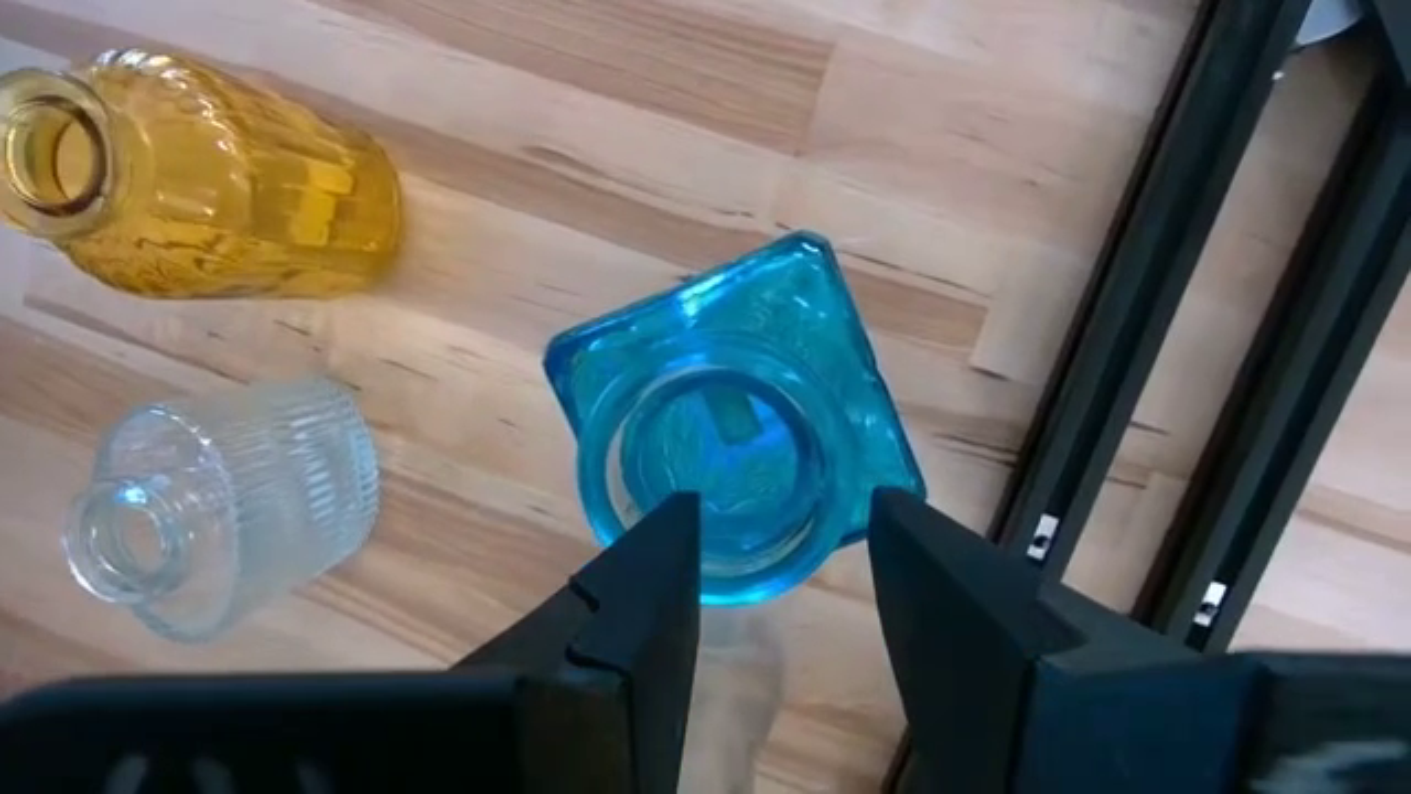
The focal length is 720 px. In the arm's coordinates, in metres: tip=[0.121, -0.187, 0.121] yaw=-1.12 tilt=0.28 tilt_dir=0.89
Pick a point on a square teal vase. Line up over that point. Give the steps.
Square teal vase: pixel (739, 420)
Where the gripper would land: (790, 502)
Offset right in the picture ≈ -0.009 m
Offset up in the picture ≈ 0.013 m
Picture right, in the arm's axes = (cos(yaw), sin(yaw)) = (cos(-1.12), sin(-1.12)) = (0.436, -0.900)
Picture up, in the arm's axes = (-sin(yaw), cos(yaw)) = (0.900, 0.436)
Move = offset right × picture right + offset up × picture up = -0.009 × (0.436, -0.900) + 0.013 × (0.900, 0.436) = (0.008, 0.014) m
New position = tip + move = (0.121, -0.187) + (0.008, 0.014) = (0.129, -0.173) m
Distance to move = √(0.008² + 0.014²) = 0.016 m
Already lined up (within 0.02 m)? 0.016 < 0.02, so yes
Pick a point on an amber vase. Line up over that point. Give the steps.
Amber vase: pixel (210, 188)
Where the gripper would land: (790, 502)
Offset right in the picture ≈ -0.136 m
Offset up in the picture ≈ 0.060 m
Picture right, in the arm's axes = (cos(yaw), sin(yaw)) = (cos(-1.12), sin(-1.12)) = (0.436, -0.900)
Picture up, in the arm's axes = (-sin(yaw), cos(yaw)) = (0.900, 0.436)
Move = offset right × picture right + offset up × picture up = -0.136 × (0.436, -0.900) + 0.060 × (0.900, 0.436) = (-0.005, 0.149) m
New position = tip + move = (0.121, -0.187) + (-0.005, 0.149) = (0.116, -0.038) m
Distance to move = √((-0.005)² + 0.149²) = 0.149 m
Already lined up (within 0.02 m)? 0.149 ≥ 0.02, so no
